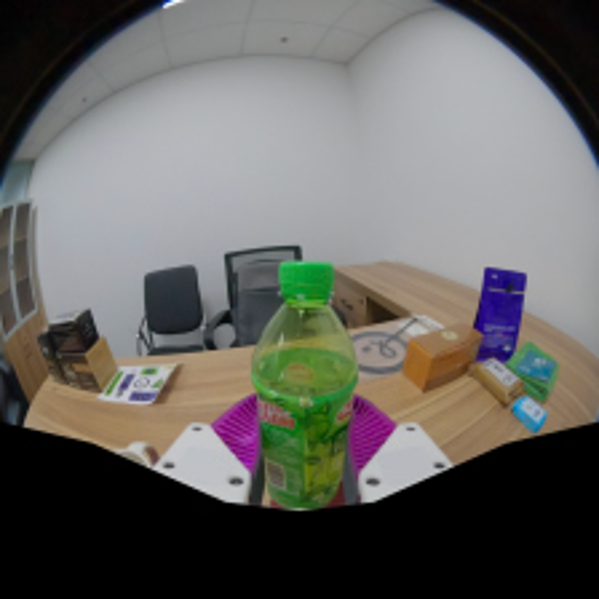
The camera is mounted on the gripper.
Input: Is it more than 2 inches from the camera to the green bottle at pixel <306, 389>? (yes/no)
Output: yes
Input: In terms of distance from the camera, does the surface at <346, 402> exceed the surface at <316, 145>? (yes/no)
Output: no
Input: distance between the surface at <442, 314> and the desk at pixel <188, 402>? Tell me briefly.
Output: Looks like 26.9 inches.
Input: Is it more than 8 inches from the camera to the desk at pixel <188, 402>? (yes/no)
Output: yes
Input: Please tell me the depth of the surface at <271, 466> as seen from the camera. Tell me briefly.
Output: Estimated at 4.2 inches.
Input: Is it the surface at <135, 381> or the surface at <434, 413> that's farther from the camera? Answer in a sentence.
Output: It would be the surface at <135, 381>.
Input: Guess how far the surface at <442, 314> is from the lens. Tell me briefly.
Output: 23.8 inches.
